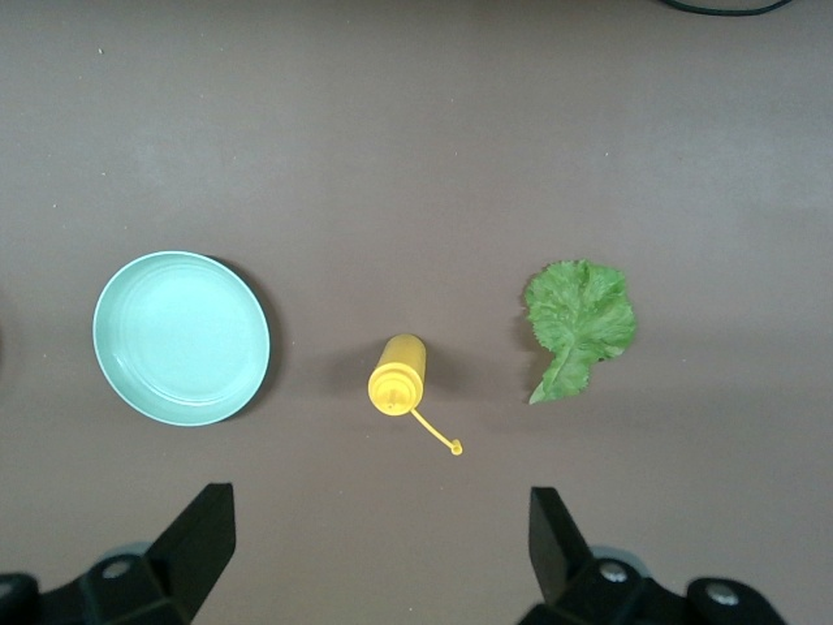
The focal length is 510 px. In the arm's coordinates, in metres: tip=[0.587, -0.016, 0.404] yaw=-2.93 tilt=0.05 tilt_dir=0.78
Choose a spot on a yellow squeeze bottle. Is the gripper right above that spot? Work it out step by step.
Yellow squeeze bottle: pixel (397, 378)
Going straight down, the gripper lands at: (421, 316)
Offset right in the image ≈ -0.017 m
Offset up in the image ≈ -0.031 m
Image right, in the arm's axes = (cos(yaw), sin(yaw)) = (cos(-2.93), sin(-2.93)) = (-0.978, -0.210)
Image up, in the arm's axes = (-sin(yaw), cos(yaw)) = (0.210, -0.978)
Move = offset right * image right + offset up * image up = -0.017 * (-0.978, -0.210) + (-0.031) * (0.210, -0.978) = (0.010, 0.034) m
Goal = tip + move = (0.587, -0.016) + (0.010, 0.034) = (0.597, 0.018) m
Length of the move = sqrt(0.010^2 + 0.034^2) = 0.035 m
Lined up (within 0.02 m)? 0.035 >= 0.02, so no
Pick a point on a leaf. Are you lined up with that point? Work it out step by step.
Leaf: pixel (582, 319)
Going straight down, the gripper lands at: (421, 316)
Offset right in the image ≈ 0.176 m
Offset up in the image ≈ -0.003 m
Image right, in the arm's axes = (cos(yaw), sin(yaw)) = (cos(-2.93), sin(-2.93)) = (-0.978, -0.210)
Image up, in the arm's axes = (-sin(yaw), cos(yaw)) = (0.210, -0.978)
Move = offset right * image right + offset up * image up = 0.176 * (-0.978, -0.210) + (-0.003) * (0.210, -0.978) = (-0.173, -0.034) m
Goal = tip + move = (0.587, -0.016) + (-0.173, -0.034) = (0.414, -0.050) m
Length of the move = sqrt((-0.173)^2 + (-0.034)^2) = 0.176 m
Lined up (within 0.02 m)? 0.176 >= 0.02, so no
